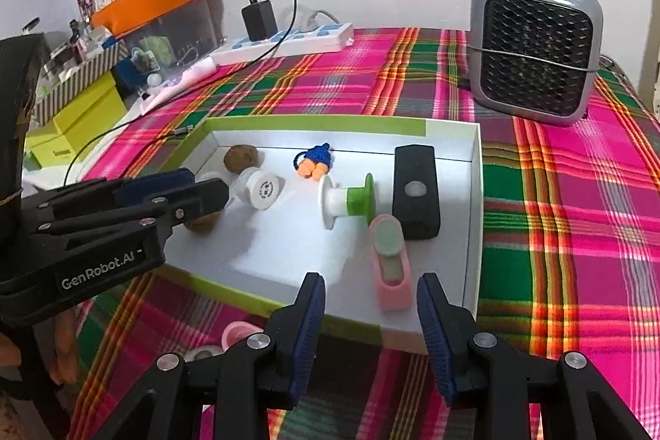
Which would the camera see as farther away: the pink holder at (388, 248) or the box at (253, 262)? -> The box is the farther one.
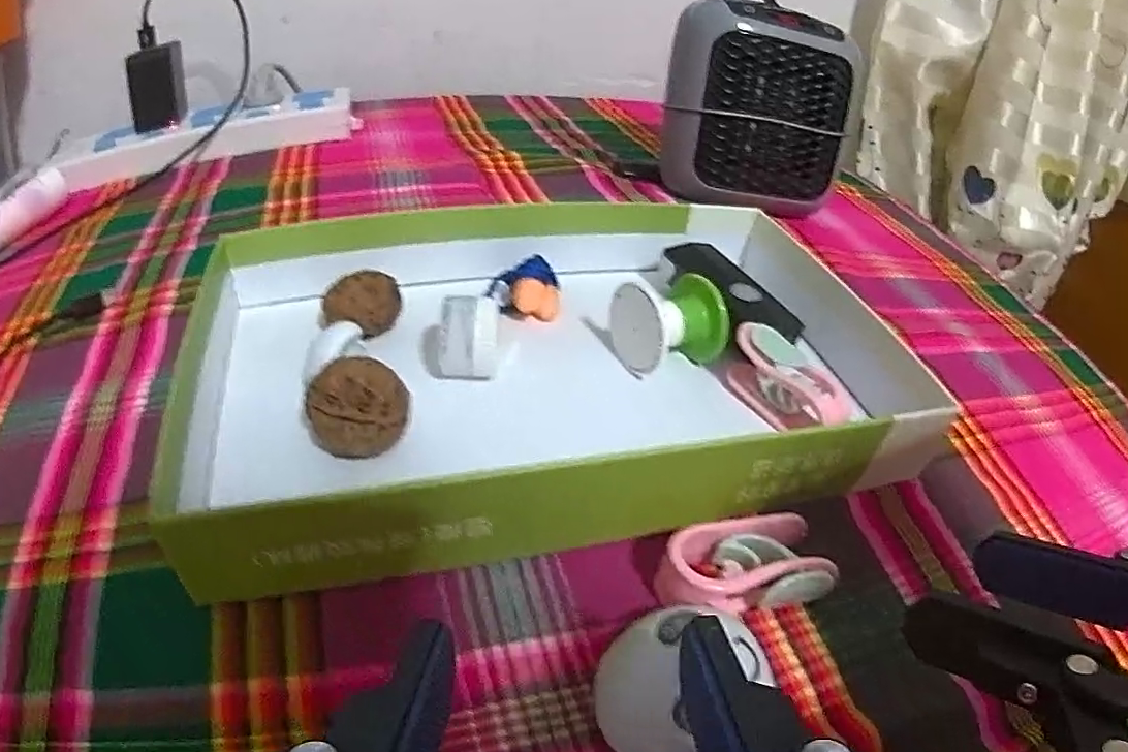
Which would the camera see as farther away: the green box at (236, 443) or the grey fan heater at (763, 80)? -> The grey fan heater is the farther one.
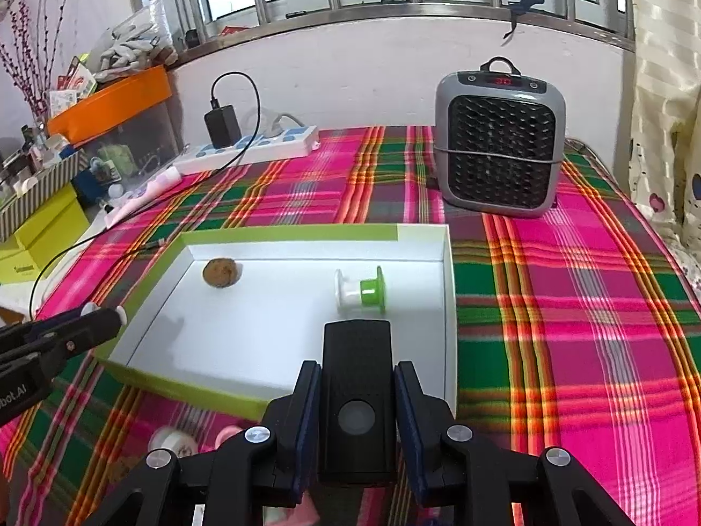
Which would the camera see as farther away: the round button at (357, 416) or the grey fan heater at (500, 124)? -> The grey fan heater is the farther one.
